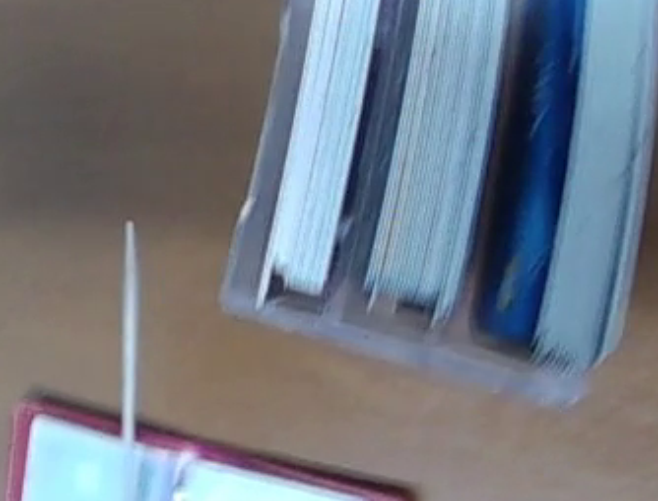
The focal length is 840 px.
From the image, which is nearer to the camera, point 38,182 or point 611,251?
point 611,251

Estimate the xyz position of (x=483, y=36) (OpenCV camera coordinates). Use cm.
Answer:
(3.6, -4.7, 17.8)

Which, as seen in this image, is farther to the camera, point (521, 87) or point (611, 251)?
point (521, 87)

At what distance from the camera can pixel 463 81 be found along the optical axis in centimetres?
17.8

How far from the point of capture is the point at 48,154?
1.026 feet

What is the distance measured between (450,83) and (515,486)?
114 millimetres

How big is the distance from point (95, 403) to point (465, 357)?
13.6cm

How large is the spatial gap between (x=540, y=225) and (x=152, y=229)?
0.528 feet

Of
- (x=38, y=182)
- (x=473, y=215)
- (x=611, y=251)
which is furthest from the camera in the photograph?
(x=38, y=182)

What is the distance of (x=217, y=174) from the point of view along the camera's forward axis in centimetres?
27.8

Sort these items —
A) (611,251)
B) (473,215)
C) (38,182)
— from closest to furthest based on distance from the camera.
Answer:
(611,251)
(473,215)
(38,182)

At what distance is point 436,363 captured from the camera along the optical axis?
0.239 m

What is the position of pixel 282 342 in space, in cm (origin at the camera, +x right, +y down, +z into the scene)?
(-1.4, 2.9, 26.0)

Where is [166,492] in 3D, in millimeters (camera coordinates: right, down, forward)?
(-53, 81, 268)

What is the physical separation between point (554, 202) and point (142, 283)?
0.548 ft

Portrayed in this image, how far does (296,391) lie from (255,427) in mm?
19

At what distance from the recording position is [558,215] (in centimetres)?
16.0

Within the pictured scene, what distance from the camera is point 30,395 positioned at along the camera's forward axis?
11.89 inches

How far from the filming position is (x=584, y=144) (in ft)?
0.505

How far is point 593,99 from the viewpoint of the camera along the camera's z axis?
6.06 inches

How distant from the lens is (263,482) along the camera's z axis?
254mm

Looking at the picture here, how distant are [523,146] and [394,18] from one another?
4.7 centimetres
